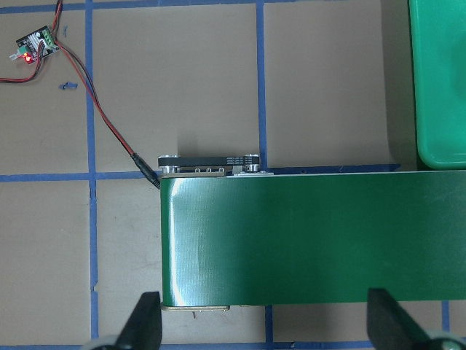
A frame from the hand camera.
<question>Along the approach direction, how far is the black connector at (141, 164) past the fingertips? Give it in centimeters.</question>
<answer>31.0</answer>
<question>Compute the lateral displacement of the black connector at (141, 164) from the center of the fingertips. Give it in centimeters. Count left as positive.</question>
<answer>+14.3</answer>
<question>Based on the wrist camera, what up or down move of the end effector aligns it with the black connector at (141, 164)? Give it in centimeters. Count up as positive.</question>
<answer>+3.9</answer>
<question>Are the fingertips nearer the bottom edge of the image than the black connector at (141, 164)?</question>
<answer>yes</answer>
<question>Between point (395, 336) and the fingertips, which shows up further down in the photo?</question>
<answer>point (395, 336)</answer>
